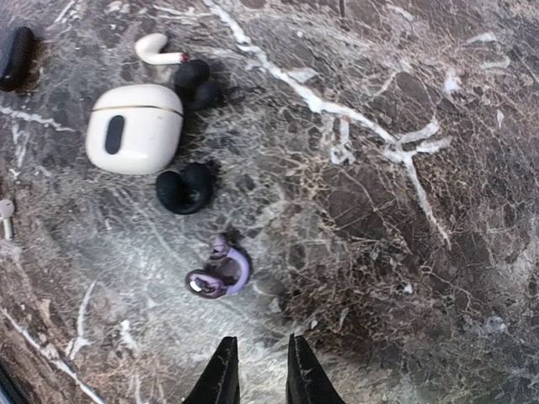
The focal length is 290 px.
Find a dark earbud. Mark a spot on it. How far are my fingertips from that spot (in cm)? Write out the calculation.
Where the fingertips would meet: at (262, 349), depth ≈ 9.4 cm
Dark earbud: at (184, 193), depth ≈ 12.7 cm
Forward = object depth - fingertip depth = 12.7 - 9.4 = 3.3 cm
Right of the fingertips ≈ -3.5 cm
Down from the fingertips ≈ -5.6 cm
Straight-line distance = sqrt(forward^2 + right^2 + down^2) = sqrt(3.3^2 + (-3.5)^2 + (-5.6)^2) = 7.4 cm
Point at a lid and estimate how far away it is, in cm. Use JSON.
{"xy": [139, 96], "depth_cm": 11.9}
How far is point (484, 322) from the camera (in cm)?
10.1
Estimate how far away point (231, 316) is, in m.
0.128
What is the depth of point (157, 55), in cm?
13.9
